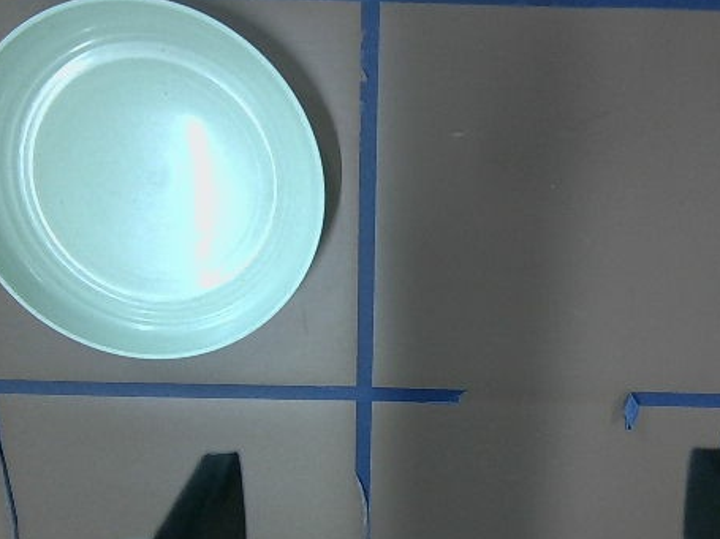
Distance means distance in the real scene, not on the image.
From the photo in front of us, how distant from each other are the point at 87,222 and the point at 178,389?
4.60 inches

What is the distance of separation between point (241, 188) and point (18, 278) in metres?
0.137

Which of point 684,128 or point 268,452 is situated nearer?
point 684,128

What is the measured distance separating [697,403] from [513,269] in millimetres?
151

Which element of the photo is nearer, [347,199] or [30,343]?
[347,199]

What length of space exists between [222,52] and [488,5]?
143 mm

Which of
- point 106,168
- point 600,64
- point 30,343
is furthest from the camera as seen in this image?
point 30,343

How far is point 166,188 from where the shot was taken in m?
0.430

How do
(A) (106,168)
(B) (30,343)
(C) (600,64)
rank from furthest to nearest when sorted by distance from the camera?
(B) (30,343)
(A) (106,168)
(C) (600,64)

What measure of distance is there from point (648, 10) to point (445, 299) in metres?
0.196

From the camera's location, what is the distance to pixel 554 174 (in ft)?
1.378

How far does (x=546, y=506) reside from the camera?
0.485 metres

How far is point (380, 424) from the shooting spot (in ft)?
1.554

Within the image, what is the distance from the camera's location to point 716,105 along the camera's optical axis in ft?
1.324

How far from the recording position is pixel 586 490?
1.575 ft

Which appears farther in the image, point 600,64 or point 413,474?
point 413,474

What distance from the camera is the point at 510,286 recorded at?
0.441m

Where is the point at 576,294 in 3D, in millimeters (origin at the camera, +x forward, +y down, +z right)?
(440, 15, 131)

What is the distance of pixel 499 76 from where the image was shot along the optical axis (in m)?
0.406

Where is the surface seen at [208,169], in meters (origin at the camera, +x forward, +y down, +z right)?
(0.426, -0.056, -0.085)

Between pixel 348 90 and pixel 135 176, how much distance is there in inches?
5.12

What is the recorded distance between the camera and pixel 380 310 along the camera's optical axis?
0.450 metres

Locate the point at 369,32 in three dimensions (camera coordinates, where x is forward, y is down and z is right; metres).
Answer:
(0.404, -0.128, 0.005)
